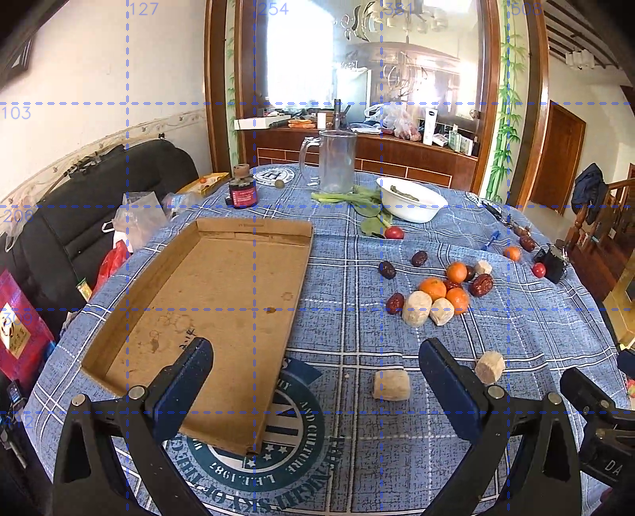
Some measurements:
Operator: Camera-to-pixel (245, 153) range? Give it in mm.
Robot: ~1239mm
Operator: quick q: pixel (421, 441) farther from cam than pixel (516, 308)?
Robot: no
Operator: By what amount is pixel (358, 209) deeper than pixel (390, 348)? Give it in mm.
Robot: ~241mm
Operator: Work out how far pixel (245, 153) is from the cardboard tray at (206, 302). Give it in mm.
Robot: ~1221mm
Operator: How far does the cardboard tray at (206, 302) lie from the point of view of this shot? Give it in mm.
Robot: ~272mm
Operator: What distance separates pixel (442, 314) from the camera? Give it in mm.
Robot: ~242mm
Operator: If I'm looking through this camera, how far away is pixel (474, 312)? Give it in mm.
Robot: ~269mm
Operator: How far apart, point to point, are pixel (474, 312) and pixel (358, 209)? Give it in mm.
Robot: ~295mm
